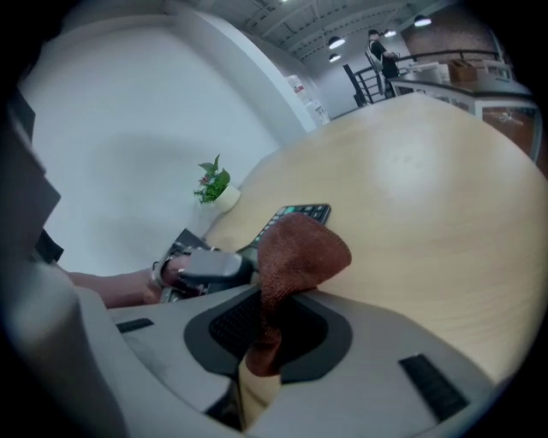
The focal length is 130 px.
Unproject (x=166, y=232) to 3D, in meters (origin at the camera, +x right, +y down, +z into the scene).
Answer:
(-0.455, 0.063, 0.450)

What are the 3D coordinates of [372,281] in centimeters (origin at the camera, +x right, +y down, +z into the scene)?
(10.2, 6.7, 10.6)

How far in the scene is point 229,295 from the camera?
77 mm

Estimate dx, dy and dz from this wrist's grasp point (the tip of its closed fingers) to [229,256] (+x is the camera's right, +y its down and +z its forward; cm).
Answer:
(-3.5, -1.7, 0.7)

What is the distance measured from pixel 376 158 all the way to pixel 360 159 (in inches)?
1.37

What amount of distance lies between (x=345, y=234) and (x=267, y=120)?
51.42 inches

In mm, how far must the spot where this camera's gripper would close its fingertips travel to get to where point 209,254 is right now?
65

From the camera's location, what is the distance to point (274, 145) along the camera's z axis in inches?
42.30

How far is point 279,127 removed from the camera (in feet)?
3.551

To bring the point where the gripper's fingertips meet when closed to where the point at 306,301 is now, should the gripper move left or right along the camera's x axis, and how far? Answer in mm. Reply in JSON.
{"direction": "right", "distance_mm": 28}

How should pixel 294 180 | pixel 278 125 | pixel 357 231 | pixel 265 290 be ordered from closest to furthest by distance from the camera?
pixel 265 290 < pixel 357 231 < pixel 294 180 < pixel 278 125

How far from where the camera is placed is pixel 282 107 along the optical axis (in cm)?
93.3

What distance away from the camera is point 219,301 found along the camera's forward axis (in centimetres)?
6.8

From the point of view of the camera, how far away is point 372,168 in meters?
0.200

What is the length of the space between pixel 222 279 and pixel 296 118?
52.15 inches

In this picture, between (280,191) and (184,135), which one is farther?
(184,135)

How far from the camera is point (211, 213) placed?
23.80 inches

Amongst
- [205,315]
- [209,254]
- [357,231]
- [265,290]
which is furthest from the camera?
[357,231]

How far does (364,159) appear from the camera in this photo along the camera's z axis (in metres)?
0.227

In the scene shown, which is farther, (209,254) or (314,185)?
(314,185)

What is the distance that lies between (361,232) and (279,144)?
1227mm

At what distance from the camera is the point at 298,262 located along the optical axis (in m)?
0.095

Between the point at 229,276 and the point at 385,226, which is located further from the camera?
the point at 385,226

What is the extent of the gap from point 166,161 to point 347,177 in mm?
712

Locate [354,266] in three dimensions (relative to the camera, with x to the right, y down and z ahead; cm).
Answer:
(9.2, 5.7, 12.9)

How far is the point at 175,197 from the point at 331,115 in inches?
190.30

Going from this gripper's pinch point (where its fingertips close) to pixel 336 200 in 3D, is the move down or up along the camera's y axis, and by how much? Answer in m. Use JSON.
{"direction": "up", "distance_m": 0.083}
